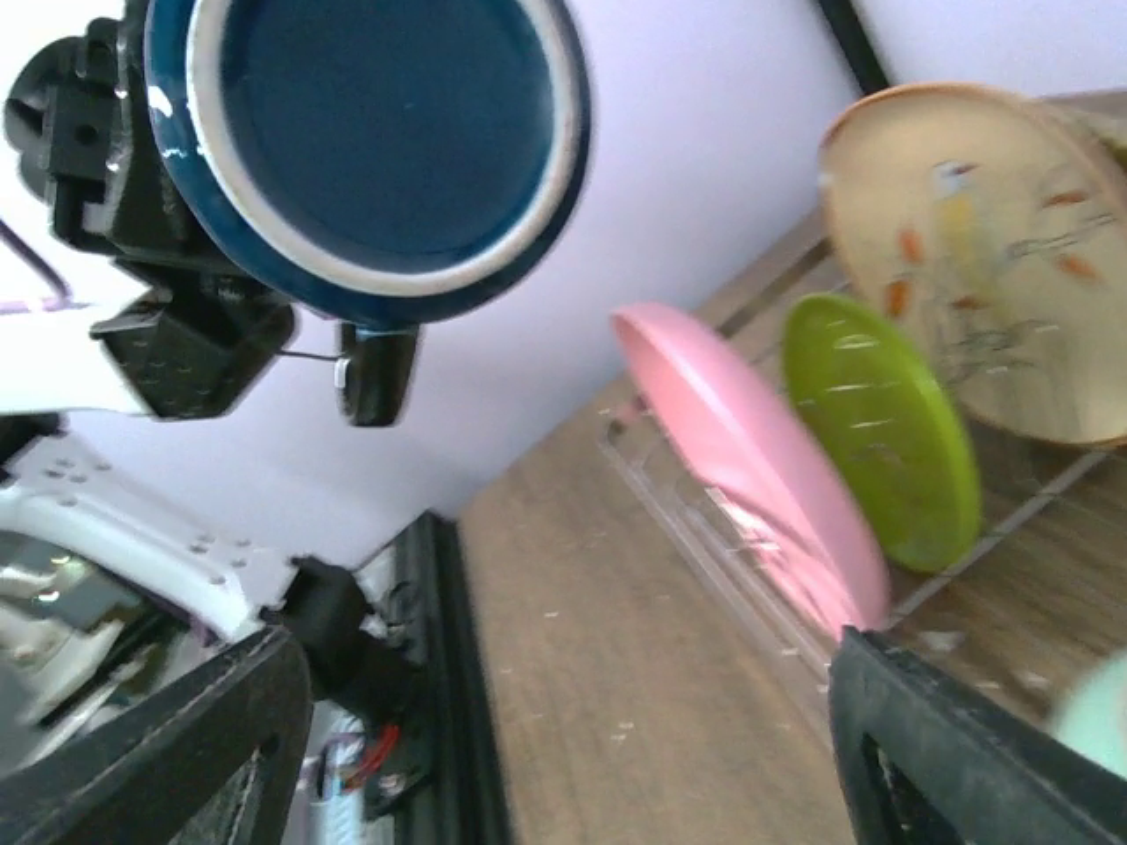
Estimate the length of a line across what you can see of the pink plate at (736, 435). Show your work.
True size ≈ 16.3 cm
Edge pixels: (640, 305), (878, 624)
Size in pixels = √((878 - 640)² + (624 - 305)²) = 398 px
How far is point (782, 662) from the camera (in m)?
0.38
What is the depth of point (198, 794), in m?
0.07
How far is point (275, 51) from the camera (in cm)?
11.9
